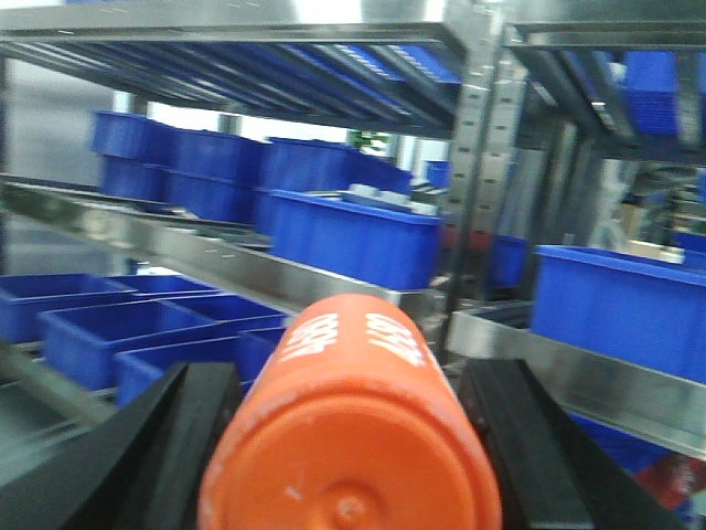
Depth comparison of the cylindrical capacitor at (x=353, y=443) and the point at (x=232, y=161): the farther is the point at (x=232, y=161).
As the crow flies, the point at (x=501, y=441) to the point at (x=388, y=483) is 2 cm.
Along the camera's viewing axis, the point at (x=499, y=349) is 96 cm out.
The point at (x=76, y=472) is at a depth of 8 cm.
